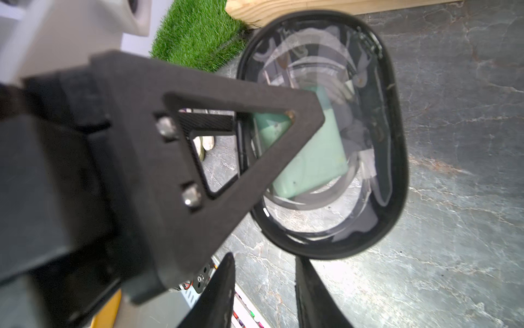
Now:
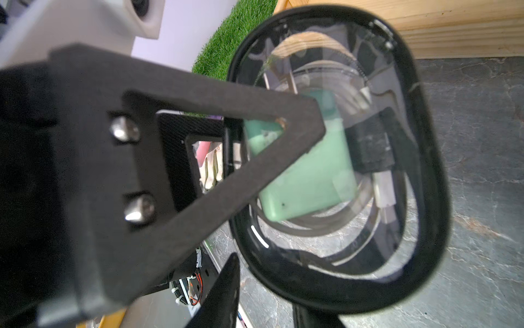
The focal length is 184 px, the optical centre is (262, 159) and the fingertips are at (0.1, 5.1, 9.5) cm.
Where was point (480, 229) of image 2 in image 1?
[444, 169]
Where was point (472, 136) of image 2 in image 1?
[436, 83]
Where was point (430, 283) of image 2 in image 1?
[403, 225]
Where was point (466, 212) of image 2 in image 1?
[432, 155]
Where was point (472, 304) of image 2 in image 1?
[439, 236]
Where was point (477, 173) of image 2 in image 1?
[441, 118]
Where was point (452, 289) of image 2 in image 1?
[422, 226]
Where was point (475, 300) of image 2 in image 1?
[441, 232]
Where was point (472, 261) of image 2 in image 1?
[438, 198]
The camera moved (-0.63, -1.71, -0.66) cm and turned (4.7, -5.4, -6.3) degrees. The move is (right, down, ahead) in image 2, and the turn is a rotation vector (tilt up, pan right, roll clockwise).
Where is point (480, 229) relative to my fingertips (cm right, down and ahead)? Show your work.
Match in image 1: (444, 169)
Lens distortion: small, but non-square pixels can throw off triangulation
Depth ≈ 17.7 cm
Right of the camera ≈ 21.0 cm
Down from the camera ≈ 6.4 cm
From the fingertips = (right, down, depth) − fingertips = (21.0, 6.4, 17.7) − (0.1, 5.1, 9.5) = (20.9, 1.3, 8.2) cm
Between the fingers? no
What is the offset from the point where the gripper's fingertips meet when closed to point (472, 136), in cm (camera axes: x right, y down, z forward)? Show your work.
Match in image 1: (436, 83)
Lens distortion: small, but non-square pixels can throw off triangulation
Depth ≈ 19.3 cm
Right of the camera ≈ 22.1 cm
Down from the camera ≈ -2.2 cm
From the fingertips = (right, down, depth) − fingertips = (22.1, -2.2, 19.3) − (0.1, 5.1, 9.5) = (22.0, -7.3, 9.8) cm
Between the fingers? no
